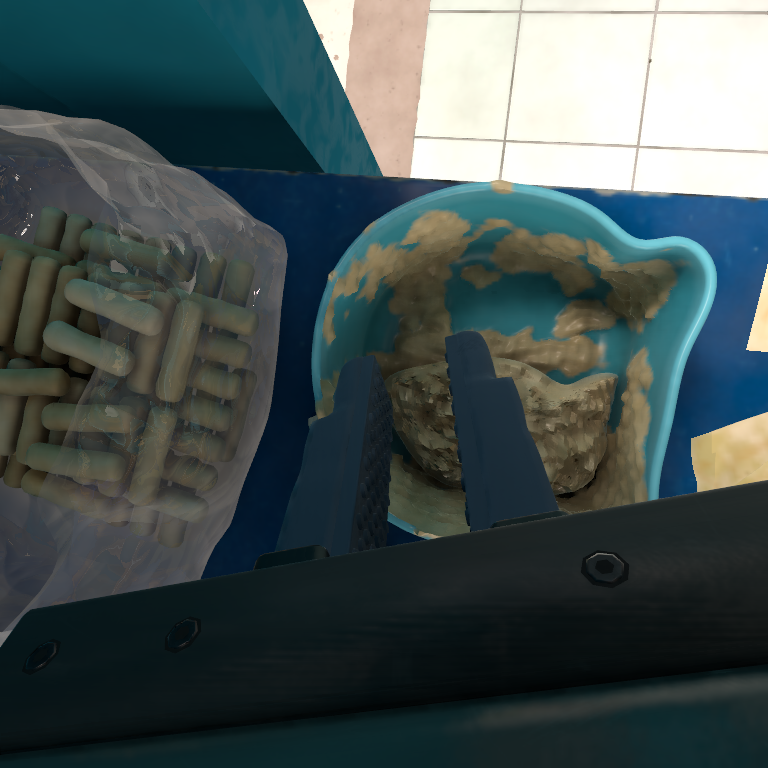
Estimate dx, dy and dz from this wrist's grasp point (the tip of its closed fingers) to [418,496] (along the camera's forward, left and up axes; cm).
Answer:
(6.1, -0.4, -4.9)

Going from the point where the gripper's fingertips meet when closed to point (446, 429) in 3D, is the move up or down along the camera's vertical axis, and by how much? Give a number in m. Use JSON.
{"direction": "down", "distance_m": 0.023}

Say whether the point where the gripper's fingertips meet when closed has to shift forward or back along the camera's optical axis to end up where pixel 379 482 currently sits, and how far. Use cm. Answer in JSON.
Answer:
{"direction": "back", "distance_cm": 3.4}

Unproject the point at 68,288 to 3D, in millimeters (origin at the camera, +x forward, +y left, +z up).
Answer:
(238, 144, 44)

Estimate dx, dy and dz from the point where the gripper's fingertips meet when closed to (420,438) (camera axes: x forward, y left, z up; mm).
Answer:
(79, -6, -27)

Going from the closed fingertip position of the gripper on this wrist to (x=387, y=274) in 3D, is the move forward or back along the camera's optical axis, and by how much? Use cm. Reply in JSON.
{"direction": "forward", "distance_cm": 7.1}

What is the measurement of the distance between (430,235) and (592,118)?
2.462ft

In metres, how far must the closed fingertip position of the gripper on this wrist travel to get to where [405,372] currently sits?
0.088

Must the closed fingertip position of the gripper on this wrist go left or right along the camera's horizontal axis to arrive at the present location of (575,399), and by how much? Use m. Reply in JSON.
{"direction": "right", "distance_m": 0.066}

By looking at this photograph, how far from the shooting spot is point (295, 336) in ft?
0.879

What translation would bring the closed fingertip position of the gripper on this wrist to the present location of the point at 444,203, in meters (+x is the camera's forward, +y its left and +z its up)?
(0.038, -0.012, 0.063)

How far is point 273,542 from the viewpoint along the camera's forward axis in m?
0.273

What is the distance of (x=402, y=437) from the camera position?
0.241 metres

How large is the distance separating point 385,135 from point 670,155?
44.1 centimetres

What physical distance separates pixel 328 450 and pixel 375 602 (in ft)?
0.178

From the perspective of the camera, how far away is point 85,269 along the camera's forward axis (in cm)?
26.2

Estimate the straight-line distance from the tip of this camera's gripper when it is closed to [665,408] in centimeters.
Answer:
8.8

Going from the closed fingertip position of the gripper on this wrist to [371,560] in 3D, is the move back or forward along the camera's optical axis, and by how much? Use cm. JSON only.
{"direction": "back", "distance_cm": 8.7}

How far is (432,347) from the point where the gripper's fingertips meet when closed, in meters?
0.101

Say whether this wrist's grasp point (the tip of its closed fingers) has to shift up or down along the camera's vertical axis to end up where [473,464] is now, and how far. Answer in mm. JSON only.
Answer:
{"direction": "down", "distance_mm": 18}
